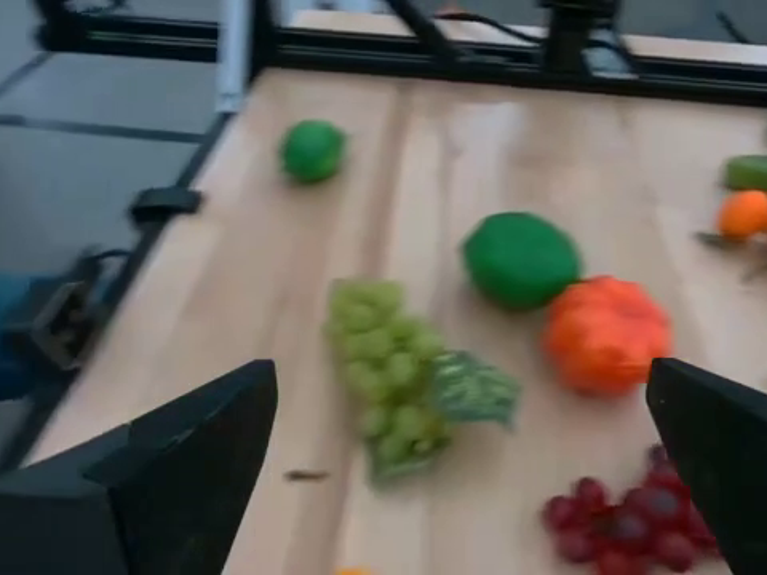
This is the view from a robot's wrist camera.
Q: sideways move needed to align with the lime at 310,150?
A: 9.8 cm to the left, roughly.
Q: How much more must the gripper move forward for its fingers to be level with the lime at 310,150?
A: Something like 36.2 cm.
